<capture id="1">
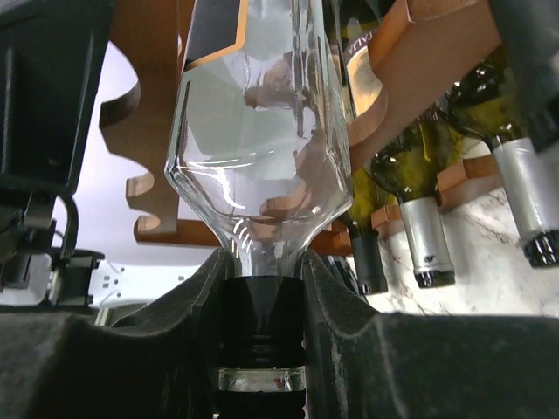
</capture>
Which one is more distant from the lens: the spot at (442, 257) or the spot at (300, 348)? the spot at (442, 257)
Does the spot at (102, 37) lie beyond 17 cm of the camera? nope
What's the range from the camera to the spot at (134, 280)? 47 cm
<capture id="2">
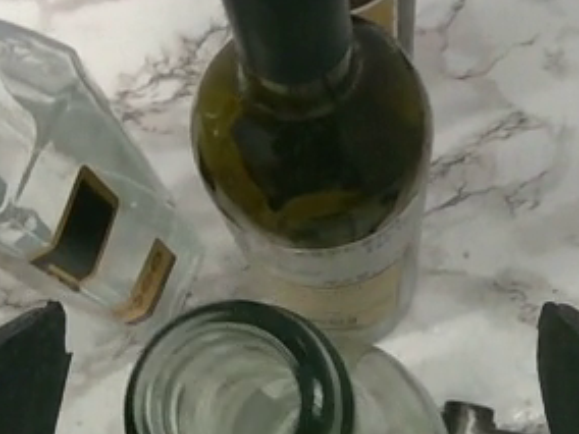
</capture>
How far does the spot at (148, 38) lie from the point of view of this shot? 48 cm
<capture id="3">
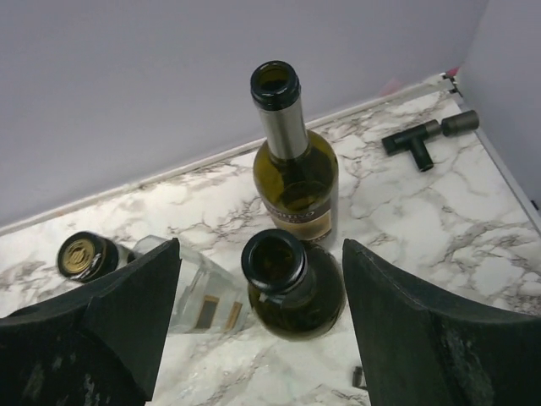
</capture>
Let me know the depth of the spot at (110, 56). 34 cm
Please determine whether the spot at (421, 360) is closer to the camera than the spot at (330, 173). yep
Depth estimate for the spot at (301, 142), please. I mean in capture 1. 12 cm
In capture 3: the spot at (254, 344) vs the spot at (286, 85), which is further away the spot at (254, 344)
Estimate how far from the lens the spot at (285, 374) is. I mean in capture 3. 39 cm
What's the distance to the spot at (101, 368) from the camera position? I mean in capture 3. 8 cm
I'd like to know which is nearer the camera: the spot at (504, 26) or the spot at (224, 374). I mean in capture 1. the spot at (504, 26)
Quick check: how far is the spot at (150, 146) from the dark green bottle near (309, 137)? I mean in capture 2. 26 cm
